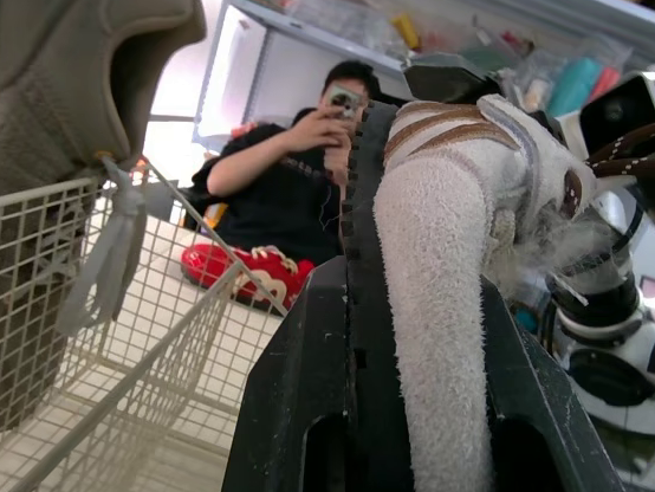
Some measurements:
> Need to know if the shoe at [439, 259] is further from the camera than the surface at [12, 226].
nope
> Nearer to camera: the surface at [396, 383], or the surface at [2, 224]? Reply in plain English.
The surface at [396, 383] is nearer.
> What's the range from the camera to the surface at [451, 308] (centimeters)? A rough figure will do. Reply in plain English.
It's roughly 6 centimeters from the lens.
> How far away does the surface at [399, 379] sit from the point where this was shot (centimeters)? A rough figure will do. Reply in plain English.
6 centimeters.
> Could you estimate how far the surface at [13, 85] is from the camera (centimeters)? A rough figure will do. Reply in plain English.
Approximately 19 centimeters.
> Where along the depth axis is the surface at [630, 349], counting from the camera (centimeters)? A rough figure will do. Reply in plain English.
35 centimeters.
